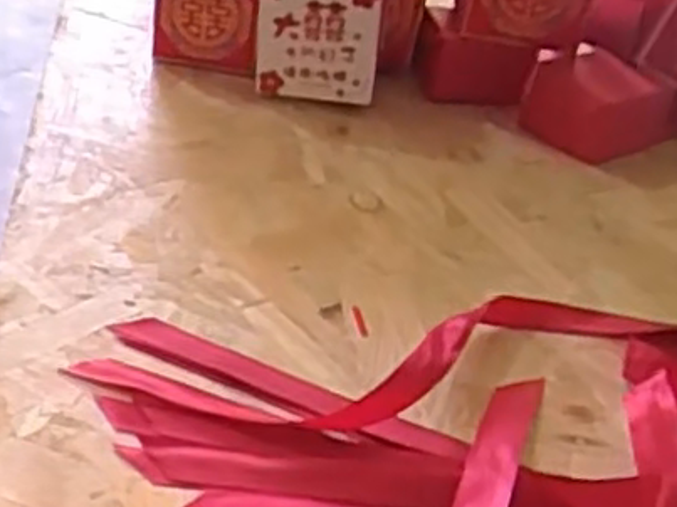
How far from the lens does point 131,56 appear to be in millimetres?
759

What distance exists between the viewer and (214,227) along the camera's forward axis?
586 millimetres

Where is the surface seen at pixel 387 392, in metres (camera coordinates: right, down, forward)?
(0.020, 0.059, 0.452)

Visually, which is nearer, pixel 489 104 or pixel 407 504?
pixel 407 504

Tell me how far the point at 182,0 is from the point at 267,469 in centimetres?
41.4

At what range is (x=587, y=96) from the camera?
68.2cm

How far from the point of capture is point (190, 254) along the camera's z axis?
0.56 metres

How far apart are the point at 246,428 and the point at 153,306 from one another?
0.10m

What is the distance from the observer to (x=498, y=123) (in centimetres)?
75.1

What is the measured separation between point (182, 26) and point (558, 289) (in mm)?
334

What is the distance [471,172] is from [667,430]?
286 millimetres

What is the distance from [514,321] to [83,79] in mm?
351

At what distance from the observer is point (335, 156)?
680 mm

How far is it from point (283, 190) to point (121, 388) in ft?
0.69

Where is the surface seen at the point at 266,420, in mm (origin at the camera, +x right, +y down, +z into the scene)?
(-32, 72, 454)

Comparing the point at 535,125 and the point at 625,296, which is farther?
the point at 535,125

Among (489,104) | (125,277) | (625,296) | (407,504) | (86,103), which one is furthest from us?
(489,104)

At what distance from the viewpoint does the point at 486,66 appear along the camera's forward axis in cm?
77.1

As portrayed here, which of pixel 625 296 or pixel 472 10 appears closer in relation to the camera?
pixel 625 296

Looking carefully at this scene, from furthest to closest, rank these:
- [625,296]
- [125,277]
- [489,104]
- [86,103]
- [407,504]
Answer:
[489,104], [86,103], [625,296], [125,277], [407,504]

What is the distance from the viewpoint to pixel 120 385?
46.0 centimetres

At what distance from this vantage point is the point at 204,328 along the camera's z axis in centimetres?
51.0

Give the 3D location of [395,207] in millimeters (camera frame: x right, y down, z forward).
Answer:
(32, -27, 634)
